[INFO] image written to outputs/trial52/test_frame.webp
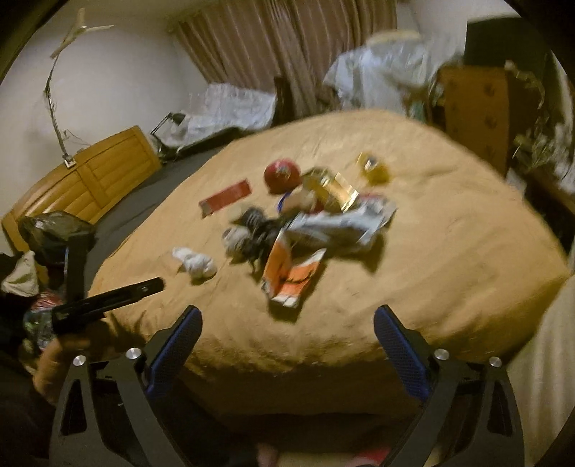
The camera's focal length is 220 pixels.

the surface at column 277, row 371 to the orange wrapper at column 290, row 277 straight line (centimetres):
11.4
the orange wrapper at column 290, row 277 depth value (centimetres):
26.2
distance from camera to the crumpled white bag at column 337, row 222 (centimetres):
27.2
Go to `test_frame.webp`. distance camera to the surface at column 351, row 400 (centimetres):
22.8
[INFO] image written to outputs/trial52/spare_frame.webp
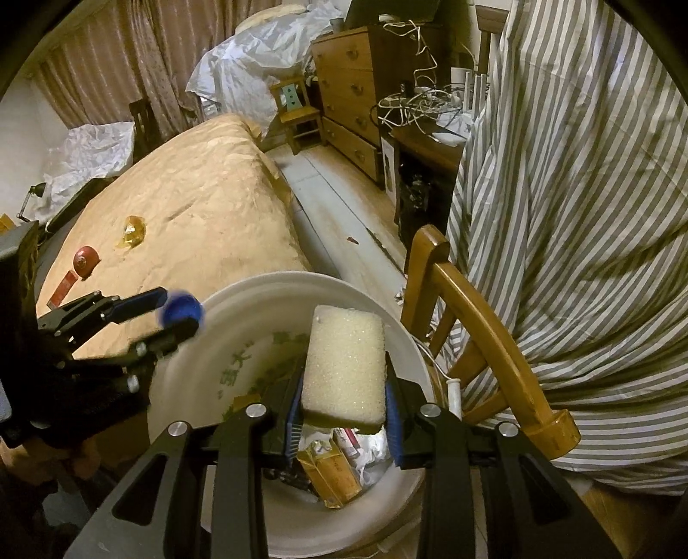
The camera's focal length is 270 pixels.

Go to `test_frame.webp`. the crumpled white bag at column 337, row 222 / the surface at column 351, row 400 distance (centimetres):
23.9
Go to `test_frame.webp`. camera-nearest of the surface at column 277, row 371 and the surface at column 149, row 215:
surface at column 277, row 371
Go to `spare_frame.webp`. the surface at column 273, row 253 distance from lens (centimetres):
33.2
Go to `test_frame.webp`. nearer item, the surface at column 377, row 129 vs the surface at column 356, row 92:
surface at column 377, row 129
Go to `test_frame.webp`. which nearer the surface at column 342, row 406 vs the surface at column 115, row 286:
surface at column 342, row 406
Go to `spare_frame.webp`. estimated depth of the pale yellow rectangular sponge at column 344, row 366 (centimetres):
10.2
